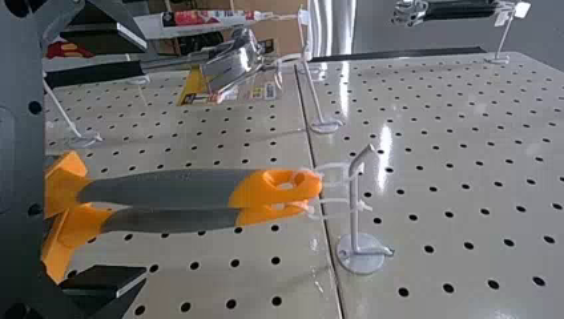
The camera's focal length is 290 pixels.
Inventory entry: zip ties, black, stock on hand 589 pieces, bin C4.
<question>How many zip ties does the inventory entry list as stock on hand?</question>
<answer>The entry lists 589 pieces on hand.</answer>
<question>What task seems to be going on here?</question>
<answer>A gripper seems to be taking a hand tool off a pegboard hook or hanging it there.</answer>
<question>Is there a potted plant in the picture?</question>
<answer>No, there is no potted plant in view.</answer>
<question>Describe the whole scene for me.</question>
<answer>A light-coloured board full of small round holes has several metal hooks standing out from it, with tools and other items hanging on them. Nearest the camera is a tool with orange and grey handles, tied to a hook. Dark gripper parts show along the left edge.</answer>
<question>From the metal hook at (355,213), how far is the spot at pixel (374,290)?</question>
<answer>0.057 m</answer>
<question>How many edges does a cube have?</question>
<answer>Twelve edges.</answer>
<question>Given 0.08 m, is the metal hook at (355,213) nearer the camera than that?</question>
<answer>no</answer>
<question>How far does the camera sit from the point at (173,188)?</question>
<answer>0.137 m</answer>
